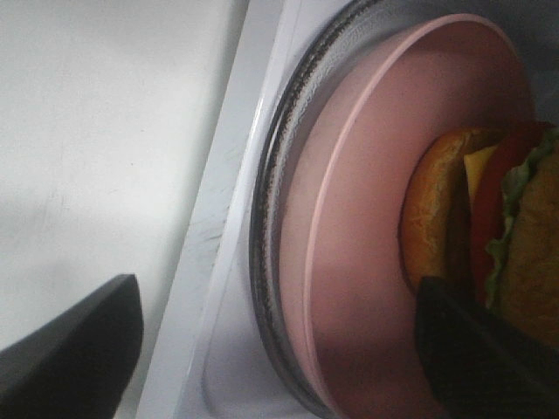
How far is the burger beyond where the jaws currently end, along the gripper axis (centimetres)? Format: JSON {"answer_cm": 7.5}
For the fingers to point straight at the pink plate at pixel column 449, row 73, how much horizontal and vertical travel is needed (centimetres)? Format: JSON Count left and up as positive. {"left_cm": -9.2, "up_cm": 4.8}
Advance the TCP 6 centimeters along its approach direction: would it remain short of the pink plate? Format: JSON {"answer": true}
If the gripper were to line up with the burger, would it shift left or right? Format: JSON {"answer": "right"}
